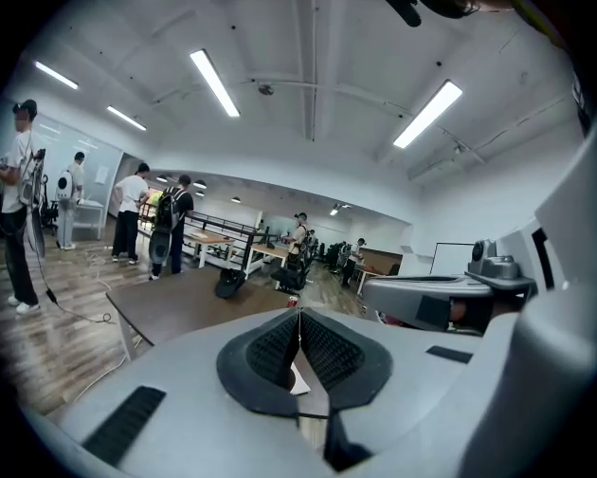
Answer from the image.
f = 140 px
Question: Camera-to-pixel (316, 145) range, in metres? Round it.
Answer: About 2.9 m

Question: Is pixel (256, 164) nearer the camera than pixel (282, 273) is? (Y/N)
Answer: N

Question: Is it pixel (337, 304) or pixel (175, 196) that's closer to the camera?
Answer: Pixel (175, 196)

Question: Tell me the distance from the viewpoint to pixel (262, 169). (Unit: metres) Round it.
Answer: About 2.9 m

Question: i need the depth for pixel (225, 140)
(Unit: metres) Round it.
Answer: About 3.0 m

